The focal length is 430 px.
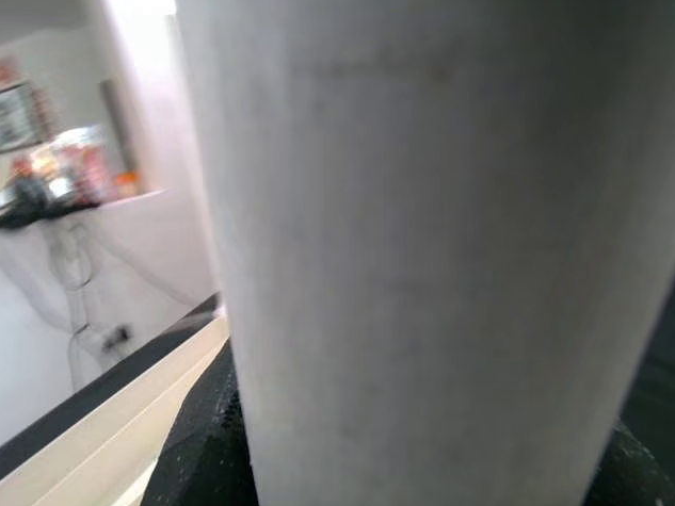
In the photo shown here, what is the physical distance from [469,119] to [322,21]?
28 mm

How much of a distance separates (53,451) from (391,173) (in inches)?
15.05

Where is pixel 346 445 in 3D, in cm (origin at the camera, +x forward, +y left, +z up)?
(7.9, -0.2, -3.5)

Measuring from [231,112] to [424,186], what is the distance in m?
0.035

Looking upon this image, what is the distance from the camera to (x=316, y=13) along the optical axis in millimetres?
68

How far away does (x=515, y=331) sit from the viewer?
0.069m

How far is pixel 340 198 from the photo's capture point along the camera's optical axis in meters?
0.075

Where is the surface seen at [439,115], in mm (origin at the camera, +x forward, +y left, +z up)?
(62, -15, 20)

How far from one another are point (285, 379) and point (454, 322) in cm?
3.2

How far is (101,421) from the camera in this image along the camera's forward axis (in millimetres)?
363

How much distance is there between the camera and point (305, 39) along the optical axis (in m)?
0.068

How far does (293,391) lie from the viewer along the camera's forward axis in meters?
0.079

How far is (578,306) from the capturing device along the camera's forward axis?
0.213 feet

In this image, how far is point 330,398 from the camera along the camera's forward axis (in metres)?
0.079

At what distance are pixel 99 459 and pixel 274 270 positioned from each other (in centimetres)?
33.6

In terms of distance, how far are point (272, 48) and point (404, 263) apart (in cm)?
4.1

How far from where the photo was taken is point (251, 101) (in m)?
0.073

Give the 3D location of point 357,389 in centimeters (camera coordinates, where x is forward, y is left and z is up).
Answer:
(8.1, -0.4, -2.6)
